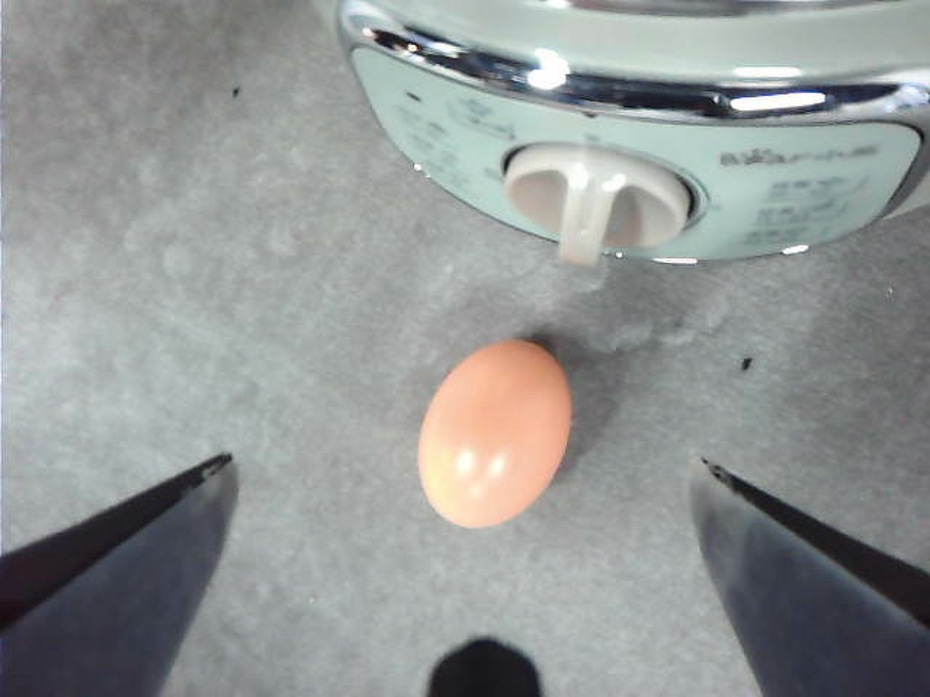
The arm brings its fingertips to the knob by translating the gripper 2.3 centimetres right, 5.4 centimetres up and 1.0 centimetres forward.
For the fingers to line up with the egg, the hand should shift 0.6 centimetres right.
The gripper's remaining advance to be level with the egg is 5.0 centimetres.
